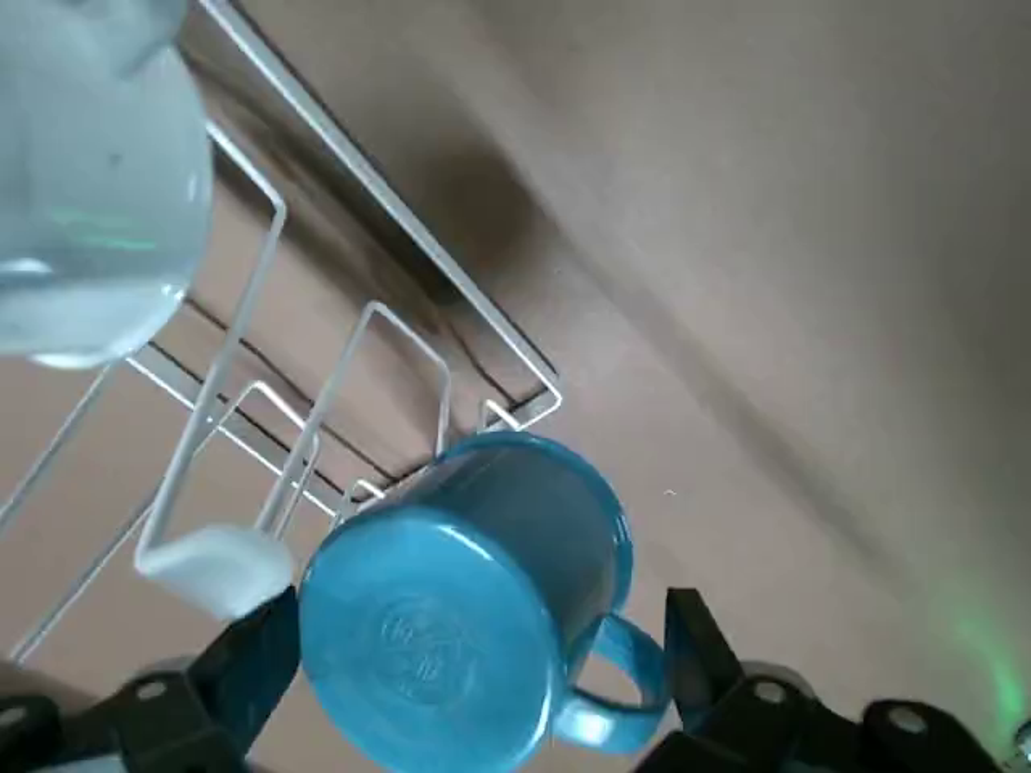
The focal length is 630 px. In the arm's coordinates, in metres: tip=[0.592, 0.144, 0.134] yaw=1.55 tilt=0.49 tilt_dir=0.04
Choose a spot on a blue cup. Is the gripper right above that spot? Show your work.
Blue cup: pixel (459, 603)
Where the gripper would land: (485, 597)
Offset right in the image ≈ -0.004 m
Offset up in the image ≈ 0.019 m
Image right, in the arm's axes = (cos(yaw), sin(yaw)) = (cos(1.55), sin(1.55)) = (0.021, 1.000)
Image up, in the arm's axes = (-sin(yaw), cos(yaw)) = (-1.000, 0.021)
Move = offset right * image right + offset up * image up = -0.004 * (0.021, 1.000) + 0.019 * (-1.000, 0.021) = (-0.019, -0.004) m
Target = tip + move = (0.592, 0.144) + (-0.019, -0.004) = (0.573, 0.140) m
Distance to move = sqrt((-0.019)^2 + (-0.004)^2) = 0.019 m
Lined up (within 0.02 m)? 0.019 < 0.02, so yes
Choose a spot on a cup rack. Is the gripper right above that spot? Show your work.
Cup rack: pixel (181, 382)
Where the gripper would land: (485, 597)
Offset right in the image ≈ -0.137 m
Offset up in the image ≈ -0.019 m (measured in the arm's xy plane; from this camera angle, the point appears above the landing spot)
Image right, in the arm's axes = (cos(yaw), sin(yaw)) = (cos(1.55), sin(1.55)) = (0.021, 1.000)
Image up, in the arm's axes = (-sin(yaw), cos(yaw)) = (-1.000, 0.021)
Move = offset right * image right + offset up * image up = -0.137 * (0.021, 1.000) + (-0.019) * (-1.000, 0.021) = (0.016, -0.137) m
Target = tip + move = (0.592, 0.144) + (0.016, -0.137) = (0.608, 0.007) m
Distance to move = sqrt(0.016^2 + (-0.137)^2) = 0.138 m
Lined up (within 0.02 m)? 0.138 >= 0.02, so no
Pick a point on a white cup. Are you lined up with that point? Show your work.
White cup: pixel (105, 148)
Where the gripper would land: (485, 597)
Offset right in the image ≈ -0.056 m
Offset up in the image ≈ 0.107 m
Image right, in the arm's axes = (cos(yaw), sin(yaw)) = (cos(1.55), sin(1.55)) = (0.021, 1.000)
Image up, in the arm's axes = (-sin(yaw), cos(yaw)) = (-1.000, 0.021)
Move = offset right * image right + offset up * image up = -0.056 * (0.021, 1.000) + 0.107 * (-1.000, 0.021) = (-0.108, -0.054) m
Target = tip + move = (0.592, 0.144) + (-0.108, -0.054) = (0.484, 0.090) m
Distance to move = sqrt((-0.108)^2 + (-0.054)^2) = 0.121 m
Lined up (within 0.02 m)? 0.121 >= 0.02, so no
